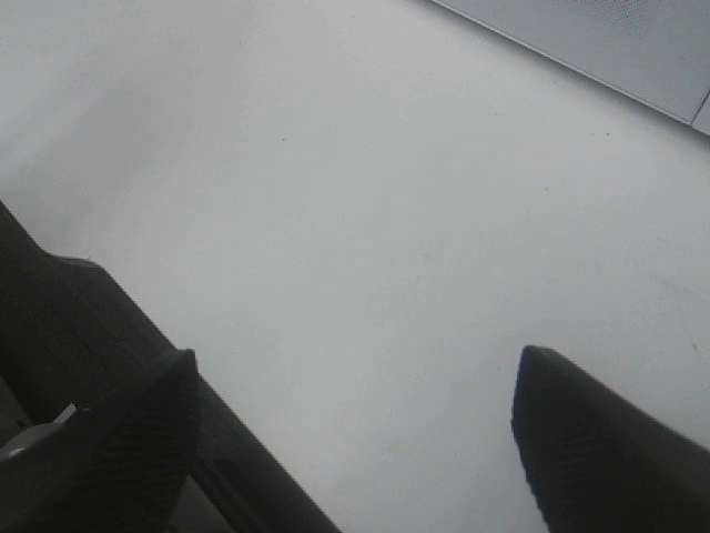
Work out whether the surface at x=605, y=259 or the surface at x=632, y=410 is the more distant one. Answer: The surface at x=605, y=259
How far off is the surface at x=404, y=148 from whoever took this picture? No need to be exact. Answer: 40 cm
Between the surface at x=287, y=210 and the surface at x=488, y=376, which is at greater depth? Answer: The surface at x=287, y=210
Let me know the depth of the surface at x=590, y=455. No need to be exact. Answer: 9 cm
